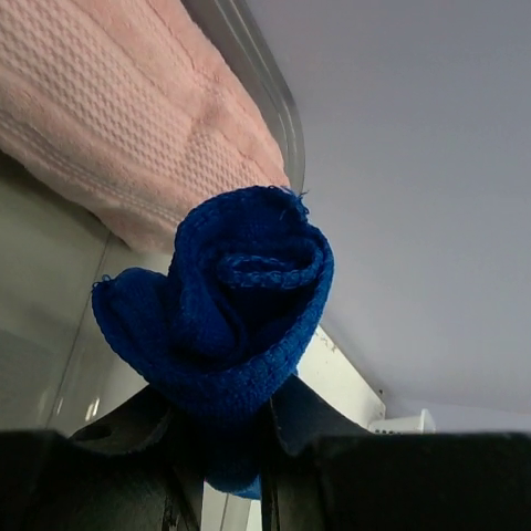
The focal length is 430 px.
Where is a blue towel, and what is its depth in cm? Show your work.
Location: (216, 332)
Endpoints: (162, 392), (332, 269)
Span in pixels = √((332 - 162)² + (392 - 269)²) = 210 px
Actual span ≈ 4.6 cm
Distance from the camera = focal length × actual span / span in pixels = 430 × 4.6 / 210 = 9.4 cm
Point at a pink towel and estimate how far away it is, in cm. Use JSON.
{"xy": [113, 99], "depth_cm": 16.2}
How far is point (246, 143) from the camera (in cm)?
21.2
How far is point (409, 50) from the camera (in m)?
0.226
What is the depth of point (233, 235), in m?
0.104
